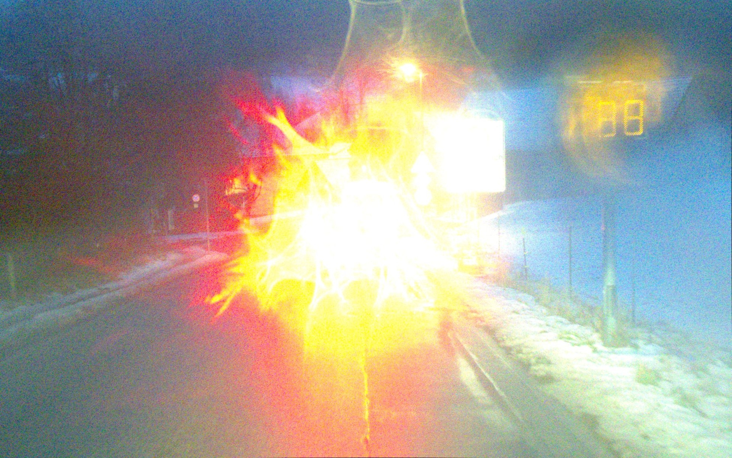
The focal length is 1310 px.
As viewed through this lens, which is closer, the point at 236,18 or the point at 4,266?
the point at 4,266

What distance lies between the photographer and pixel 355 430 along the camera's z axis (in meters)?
9.25

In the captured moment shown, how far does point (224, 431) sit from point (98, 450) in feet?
3.23

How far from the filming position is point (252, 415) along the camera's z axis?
9.81m

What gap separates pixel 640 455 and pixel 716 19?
557 centimetres

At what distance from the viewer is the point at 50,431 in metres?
9.57

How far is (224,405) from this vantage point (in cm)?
1044

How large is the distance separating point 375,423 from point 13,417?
3.02 metres

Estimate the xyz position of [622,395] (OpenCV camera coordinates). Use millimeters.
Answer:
(2068, 1357, 10443)

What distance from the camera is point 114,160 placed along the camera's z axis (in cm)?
3078

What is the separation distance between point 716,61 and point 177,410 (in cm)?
594

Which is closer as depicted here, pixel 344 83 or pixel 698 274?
pixel 698 274

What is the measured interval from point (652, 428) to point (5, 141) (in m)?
22.3

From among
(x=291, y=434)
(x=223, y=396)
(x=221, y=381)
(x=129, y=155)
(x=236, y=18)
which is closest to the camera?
(x=291, y=434)

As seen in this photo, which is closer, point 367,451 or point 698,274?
point 367,451

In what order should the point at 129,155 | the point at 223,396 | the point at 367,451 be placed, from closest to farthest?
the point at 367,451, the point at 223,396, the point at 129,155

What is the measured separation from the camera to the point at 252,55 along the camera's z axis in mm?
78971

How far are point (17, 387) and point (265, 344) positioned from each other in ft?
10.1

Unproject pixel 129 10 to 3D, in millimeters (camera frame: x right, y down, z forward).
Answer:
(-8656, -7837, 48357)

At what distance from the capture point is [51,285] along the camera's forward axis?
28.9m

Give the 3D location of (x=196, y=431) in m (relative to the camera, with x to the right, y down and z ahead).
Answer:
(-1.17, 1.44, 9.12)

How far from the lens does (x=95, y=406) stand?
10.6 meters

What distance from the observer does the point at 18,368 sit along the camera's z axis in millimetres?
14167
